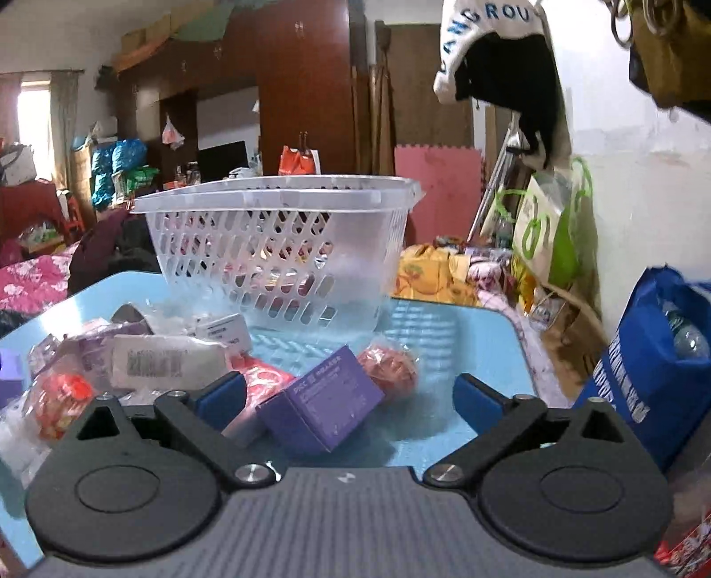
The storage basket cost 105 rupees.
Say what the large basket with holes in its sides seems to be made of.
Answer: Translucent plastic.
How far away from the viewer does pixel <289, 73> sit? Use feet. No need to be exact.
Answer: 7 feet
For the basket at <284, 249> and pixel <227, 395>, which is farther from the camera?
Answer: The basket at <284, 249>
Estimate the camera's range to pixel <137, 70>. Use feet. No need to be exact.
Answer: 7 feet
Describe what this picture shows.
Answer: A robot gripper faces a light blue table holding a translucent white basket and a pile of packaged items, in a cluttered room with wooden cabinets and bags around.
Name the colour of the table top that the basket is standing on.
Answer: The table top is light blue.
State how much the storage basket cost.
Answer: 105 rupees.
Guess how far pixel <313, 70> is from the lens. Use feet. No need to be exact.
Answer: 7 feet
